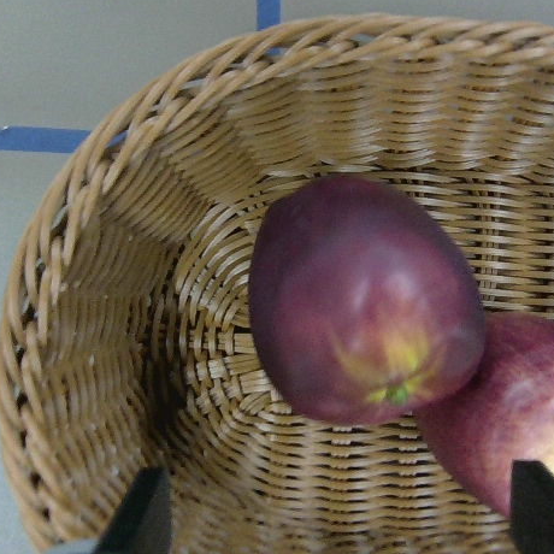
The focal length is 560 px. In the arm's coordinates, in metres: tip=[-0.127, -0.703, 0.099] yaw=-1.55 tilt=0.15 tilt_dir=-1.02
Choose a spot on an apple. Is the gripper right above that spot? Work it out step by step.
Apple: at (550, 398)
Spot straight below the gripper: (298, 399)
Gap right in the image: about 0.074 m
Gap up in the image: about 0.015 m
Image right, in the arm's axes = (cos(yaw), sin(yaw)) = (cos(-1.55), sin(-1.55)) = (0.021, -1.000)
Image up, in the arm's axes = (-sin(yaw), cos(yaw)) = (1.000, 0.021)
Move = gap right * image right + gap up * image up = 0.074 * (0.021, -1.000) + 0.015 * (1.000, 0.021) = (0.017, -0.074) m
Goal = tip + move = (-0.127, -0.703) + (0.017, -0.074) = (-0.110, -0.777) m
Length of the move = sqrt(0.017^2 + (-0.074)^2) = 0.076 m
Lined up (within 0.02 m)? 0.076 >= 0.02, so no
